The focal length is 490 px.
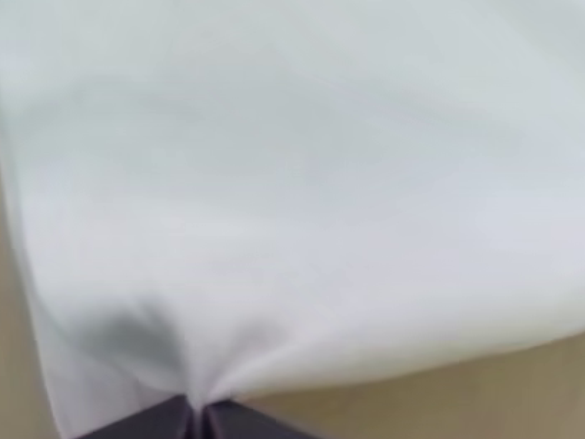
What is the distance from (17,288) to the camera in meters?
0.14

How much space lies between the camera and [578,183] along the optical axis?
8.12 inches

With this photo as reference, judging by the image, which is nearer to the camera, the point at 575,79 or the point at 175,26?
the point at 175,26

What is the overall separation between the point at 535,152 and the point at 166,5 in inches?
6.33

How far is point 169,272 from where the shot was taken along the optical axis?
0.15 m

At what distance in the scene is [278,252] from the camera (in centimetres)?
16.5

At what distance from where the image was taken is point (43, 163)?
0.479ft

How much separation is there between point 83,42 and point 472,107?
0.15 meters

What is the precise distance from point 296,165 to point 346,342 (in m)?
0.06

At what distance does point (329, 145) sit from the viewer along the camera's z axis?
17.2cm

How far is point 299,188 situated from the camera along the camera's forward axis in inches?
6.62

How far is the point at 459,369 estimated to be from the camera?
18.8cm

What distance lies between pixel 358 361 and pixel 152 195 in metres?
0.09

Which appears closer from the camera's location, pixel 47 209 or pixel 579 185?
pixel 47 209

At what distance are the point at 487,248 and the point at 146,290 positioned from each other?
5.15 inches

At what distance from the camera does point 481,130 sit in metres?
0.19

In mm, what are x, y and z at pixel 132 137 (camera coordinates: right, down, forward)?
(-51, -27, 154)

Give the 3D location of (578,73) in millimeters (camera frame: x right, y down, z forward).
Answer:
(146, -75, 210)

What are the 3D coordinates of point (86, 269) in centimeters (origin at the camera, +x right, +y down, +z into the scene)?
(-6.5, 1.5, 14.6)

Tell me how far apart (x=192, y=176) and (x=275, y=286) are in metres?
0.05

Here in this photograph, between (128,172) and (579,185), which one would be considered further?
(579,185)
